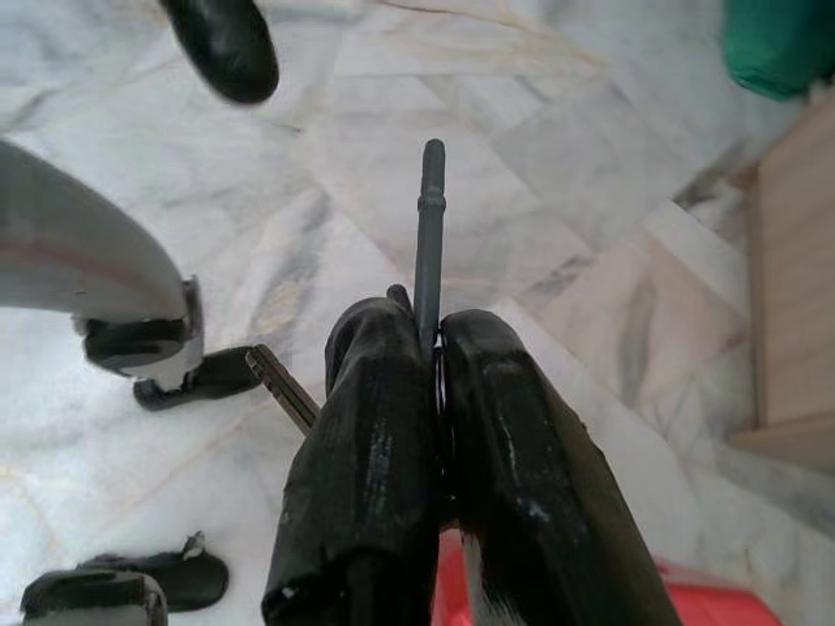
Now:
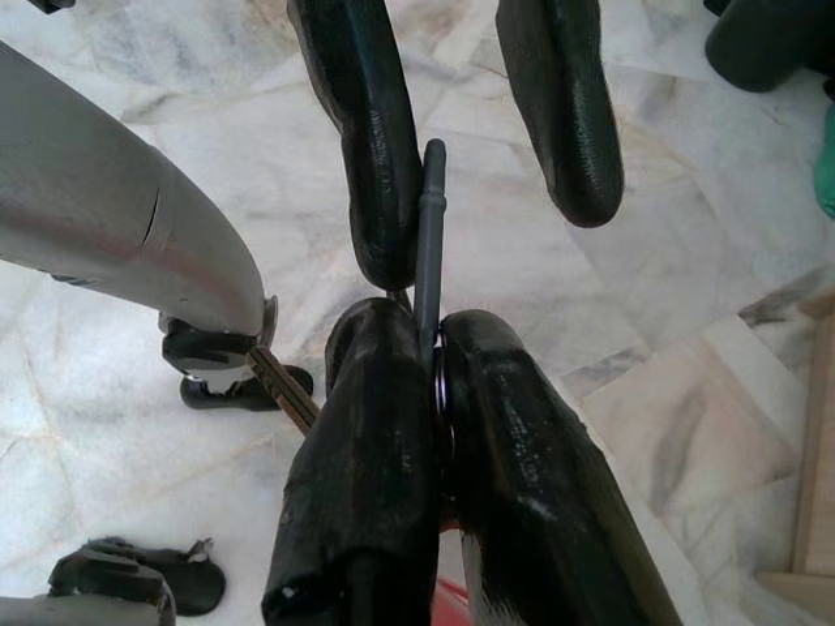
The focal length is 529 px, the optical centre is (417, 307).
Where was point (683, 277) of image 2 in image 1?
[613, 175]
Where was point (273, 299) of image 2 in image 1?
[193, 279]
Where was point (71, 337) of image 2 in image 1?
[4, 369]
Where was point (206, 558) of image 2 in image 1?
[202, 552]
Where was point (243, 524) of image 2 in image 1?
[232, 511]
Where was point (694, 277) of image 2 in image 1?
[625, 172]
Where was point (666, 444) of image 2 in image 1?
[626, 339]
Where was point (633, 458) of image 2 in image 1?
[598, 359]
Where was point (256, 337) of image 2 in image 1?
[182, 319]
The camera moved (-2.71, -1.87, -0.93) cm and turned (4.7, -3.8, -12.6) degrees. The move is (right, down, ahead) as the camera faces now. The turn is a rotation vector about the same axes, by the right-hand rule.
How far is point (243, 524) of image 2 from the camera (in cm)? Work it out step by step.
Match in image 1: (232, 511)
Lens distortion: small
With the camera's turn undone = (232, 511) rotated by (-4.7, 3.8, 12.6) degrees = (220, 514)
Parallax in x = 220 - 243 = -23 px
Pixels from centre = 220 - 417 = -197 px
Depth = (focal length · move right - pixels from centre · move ahead) / parallax = (529 · (-2.71) - (-197) · (-0.93)) / (-23) = (-1433.59 - 183.21) / (-23) = -1616.8 / (-23) = 70.3 cm
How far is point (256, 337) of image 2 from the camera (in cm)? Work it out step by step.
Match in image 1: (182, 319)
Lens distortion: small
With the camera's turn undone = (182, 319) rotated by (-4.7, 3.8, 12.6) degrees = (221, 315)
Parallax in x = 221 - 256 = -35 px
Pixels from centre = 221 - 417 = -196 px
Depth = (focal length · move right - pixels from centre · move ahead) / parallax = (529 · (-2.71) - (-196) · (-0.93)) / (-35) = (-1433.59 - 182.28) / (-35) = -1615.87 / (-35) = 46.2 cm
